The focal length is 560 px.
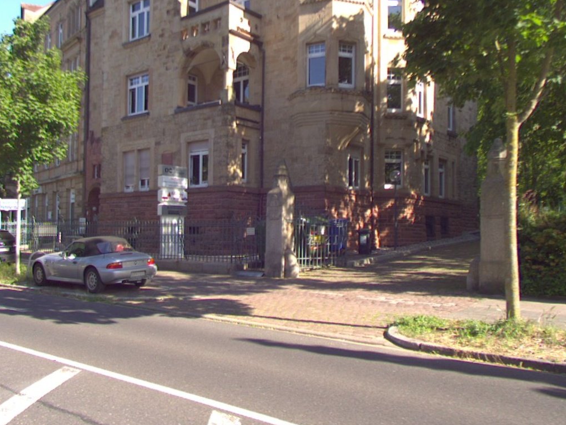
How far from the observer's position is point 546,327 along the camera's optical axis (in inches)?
369

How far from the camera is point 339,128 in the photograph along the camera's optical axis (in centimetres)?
2198

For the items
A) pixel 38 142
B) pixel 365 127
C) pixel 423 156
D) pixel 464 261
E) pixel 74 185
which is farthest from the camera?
pixel 74 185

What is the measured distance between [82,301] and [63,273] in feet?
3.34

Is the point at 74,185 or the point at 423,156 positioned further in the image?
the point at 74,185

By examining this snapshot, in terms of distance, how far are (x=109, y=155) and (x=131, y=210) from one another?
3.28m

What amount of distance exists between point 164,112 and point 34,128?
9.66 meters

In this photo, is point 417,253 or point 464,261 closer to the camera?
point 464,261

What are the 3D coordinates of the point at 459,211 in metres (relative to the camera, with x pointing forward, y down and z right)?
(30.62, -0.04, 9.26)

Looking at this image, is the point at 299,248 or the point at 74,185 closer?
the point at 299,248

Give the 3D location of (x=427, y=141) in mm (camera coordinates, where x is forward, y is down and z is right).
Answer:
(26958, -3224, 6723)

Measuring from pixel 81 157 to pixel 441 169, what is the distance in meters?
19.9

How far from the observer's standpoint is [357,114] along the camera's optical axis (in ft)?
72.3

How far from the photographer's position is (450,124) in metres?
30.6

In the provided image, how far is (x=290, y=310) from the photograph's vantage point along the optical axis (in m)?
11.4

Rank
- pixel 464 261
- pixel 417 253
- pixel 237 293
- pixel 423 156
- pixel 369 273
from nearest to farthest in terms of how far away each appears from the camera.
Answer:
pixel 237 293 → pixel 369 273 → pixel 464 261 → pixel 417 253 → pixel 423 156

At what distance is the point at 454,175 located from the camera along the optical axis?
30.3 m

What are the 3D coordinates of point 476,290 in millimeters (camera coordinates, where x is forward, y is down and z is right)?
(12529, 1640, 4156)

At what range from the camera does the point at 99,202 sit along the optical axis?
88.4 feet

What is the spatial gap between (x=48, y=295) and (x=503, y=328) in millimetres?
10624

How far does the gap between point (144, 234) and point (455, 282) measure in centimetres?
1444

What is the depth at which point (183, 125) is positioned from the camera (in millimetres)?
23698

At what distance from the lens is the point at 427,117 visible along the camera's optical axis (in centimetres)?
2707
